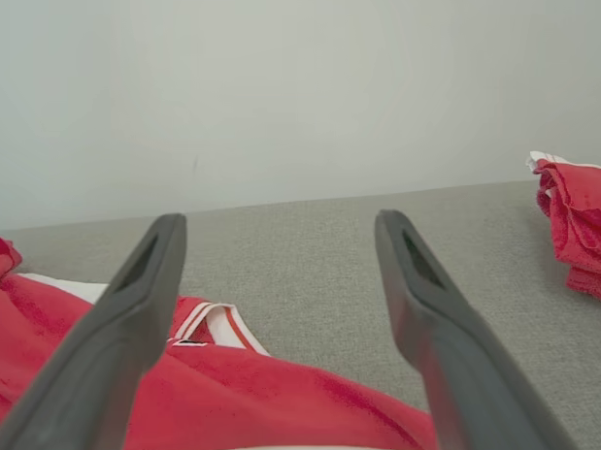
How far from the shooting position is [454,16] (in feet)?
1.857

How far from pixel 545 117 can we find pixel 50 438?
0.672 meters

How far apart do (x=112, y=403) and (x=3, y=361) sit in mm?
224

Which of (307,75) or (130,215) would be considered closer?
(307,75)

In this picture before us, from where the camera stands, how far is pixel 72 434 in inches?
2.44

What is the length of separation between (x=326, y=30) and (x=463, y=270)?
0.365 metres

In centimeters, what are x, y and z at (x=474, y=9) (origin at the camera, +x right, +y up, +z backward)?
(20.8, 26.0, -56.3)

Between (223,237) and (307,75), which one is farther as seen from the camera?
(307,75)

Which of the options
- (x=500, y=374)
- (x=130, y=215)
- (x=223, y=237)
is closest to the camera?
(x=500, y=374)

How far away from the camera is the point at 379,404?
0.207 m

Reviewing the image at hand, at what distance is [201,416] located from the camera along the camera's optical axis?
21.6 centimetres

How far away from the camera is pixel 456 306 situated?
8.5cm

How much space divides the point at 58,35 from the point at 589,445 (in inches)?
25.84

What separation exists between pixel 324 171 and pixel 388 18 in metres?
0.205

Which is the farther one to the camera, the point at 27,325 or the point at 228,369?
the point at 27,325

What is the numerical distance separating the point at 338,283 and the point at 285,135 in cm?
32.9

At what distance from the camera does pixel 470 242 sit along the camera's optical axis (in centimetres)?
37.6

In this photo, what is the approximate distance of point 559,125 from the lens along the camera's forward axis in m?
0.615

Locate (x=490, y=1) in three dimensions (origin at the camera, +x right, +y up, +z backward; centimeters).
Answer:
(22.6, 26.8, -55.9)

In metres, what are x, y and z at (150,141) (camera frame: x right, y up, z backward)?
(-0.201, 0.112, -0.627)

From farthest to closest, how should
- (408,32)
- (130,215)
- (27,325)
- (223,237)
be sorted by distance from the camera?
(130,215)
(408,32)
(223,237)
(27,325)

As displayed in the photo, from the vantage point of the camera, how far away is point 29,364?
0.800 ft

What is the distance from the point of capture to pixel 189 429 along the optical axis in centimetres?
21.4
